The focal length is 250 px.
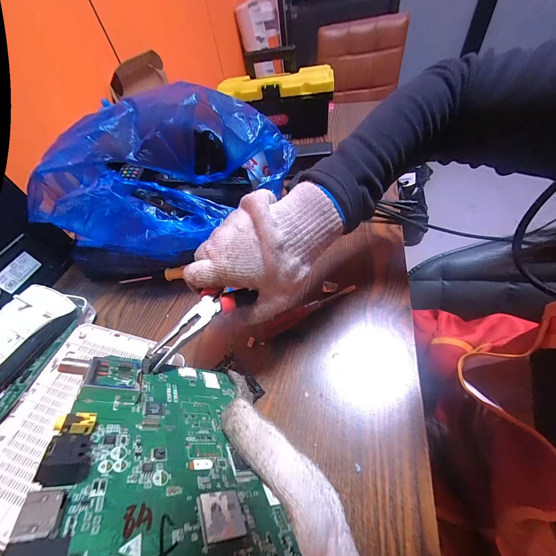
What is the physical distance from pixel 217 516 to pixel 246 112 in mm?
440

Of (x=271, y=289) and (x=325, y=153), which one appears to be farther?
(x=325, y=153)

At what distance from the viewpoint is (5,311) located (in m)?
0.334

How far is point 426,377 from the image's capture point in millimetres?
388

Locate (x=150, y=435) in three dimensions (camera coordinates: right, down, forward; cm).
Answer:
(-6.9, 8.5, 13.3)

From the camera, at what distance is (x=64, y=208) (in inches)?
11.87

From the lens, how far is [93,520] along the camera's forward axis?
0.091 m

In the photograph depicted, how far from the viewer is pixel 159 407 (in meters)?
0.152

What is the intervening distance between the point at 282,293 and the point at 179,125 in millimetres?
282

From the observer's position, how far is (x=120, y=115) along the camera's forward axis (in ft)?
1.078

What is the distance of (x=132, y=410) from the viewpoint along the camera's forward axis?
143mm

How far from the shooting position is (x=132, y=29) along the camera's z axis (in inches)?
35.83

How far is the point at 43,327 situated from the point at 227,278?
249mm

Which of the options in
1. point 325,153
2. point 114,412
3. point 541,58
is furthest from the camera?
point 325,153

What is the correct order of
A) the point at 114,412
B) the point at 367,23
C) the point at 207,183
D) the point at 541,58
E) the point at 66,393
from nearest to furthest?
the point at 114,412, the point at 541,58, the point at 66,393, the point at 207,183, the point at 367,23

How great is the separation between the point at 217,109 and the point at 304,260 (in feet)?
0.903

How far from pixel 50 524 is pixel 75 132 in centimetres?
43.3

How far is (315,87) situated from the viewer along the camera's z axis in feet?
1.764

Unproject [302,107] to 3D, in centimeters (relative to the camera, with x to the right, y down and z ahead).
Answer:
(6.0, -41.7, 60.0)

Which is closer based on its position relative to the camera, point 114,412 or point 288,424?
point 114,412

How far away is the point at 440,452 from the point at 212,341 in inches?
14.09

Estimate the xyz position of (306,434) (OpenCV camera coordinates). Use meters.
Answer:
(0.028, 0.152, 0.238)

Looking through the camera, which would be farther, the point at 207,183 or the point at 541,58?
the point at 207,183
